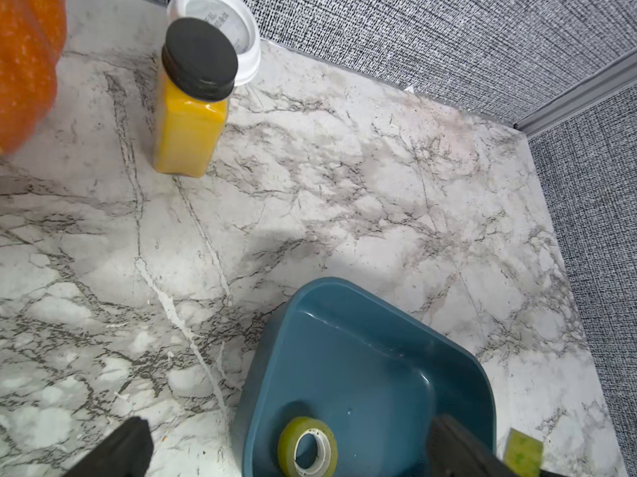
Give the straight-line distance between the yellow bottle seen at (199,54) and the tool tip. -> Approximately 18.1 centimetres.
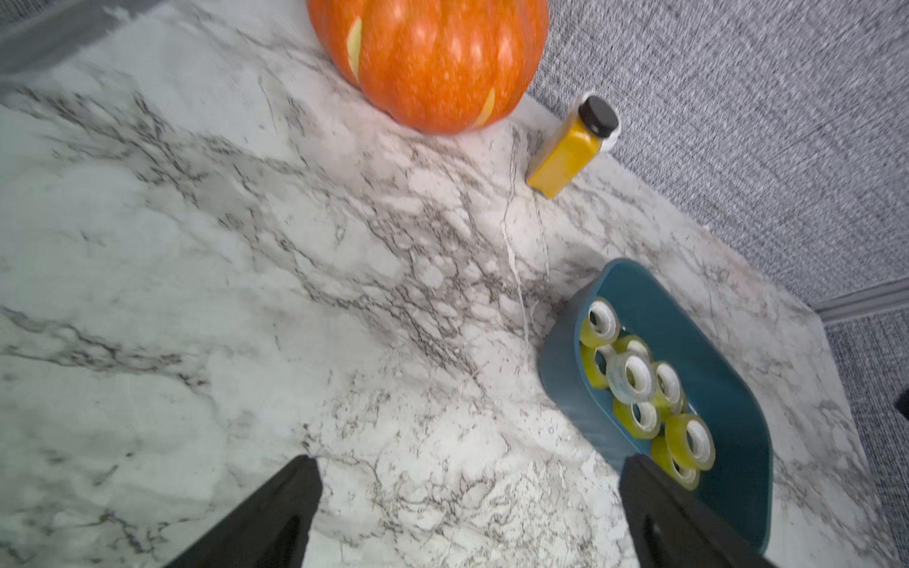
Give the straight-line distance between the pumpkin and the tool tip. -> Approximately 26.8 centimetres.
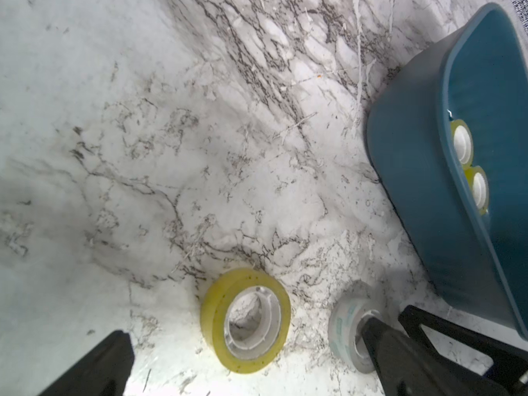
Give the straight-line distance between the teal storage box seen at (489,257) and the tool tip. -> Approximately 17.8 centimetres.
